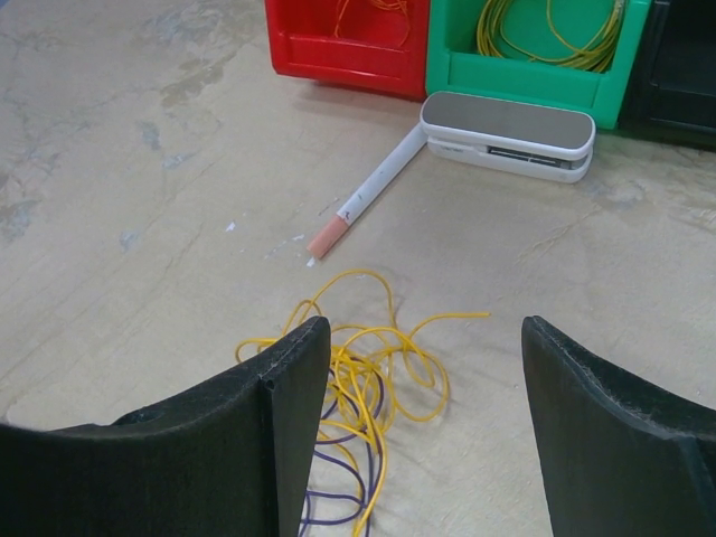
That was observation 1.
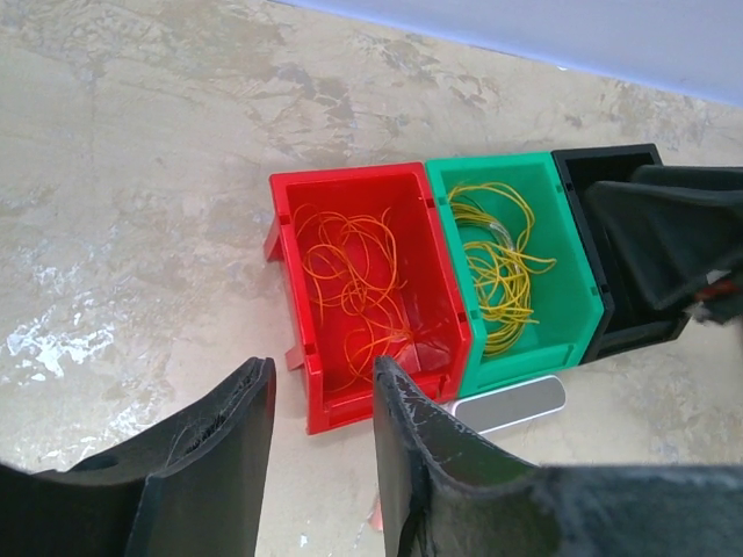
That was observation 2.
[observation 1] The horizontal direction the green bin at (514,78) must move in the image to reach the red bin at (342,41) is left.
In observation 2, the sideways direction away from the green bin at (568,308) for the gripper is left.
